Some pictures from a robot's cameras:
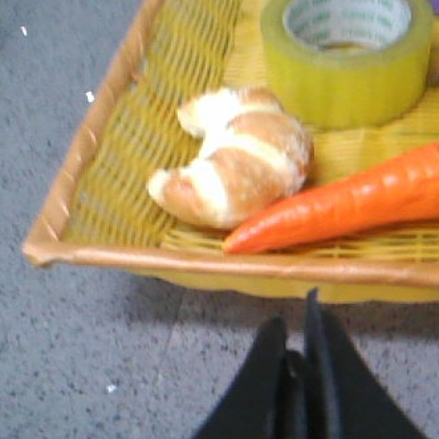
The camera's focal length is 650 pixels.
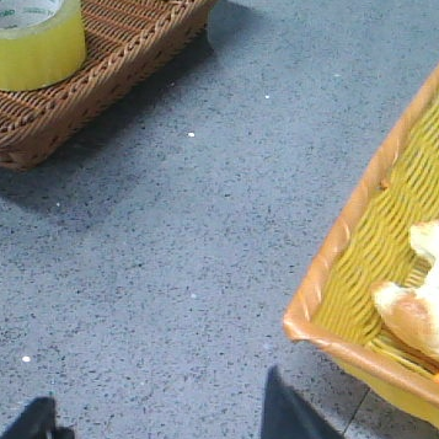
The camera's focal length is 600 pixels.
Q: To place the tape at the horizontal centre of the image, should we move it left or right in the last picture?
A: right
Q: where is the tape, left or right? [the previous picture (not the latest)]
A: right
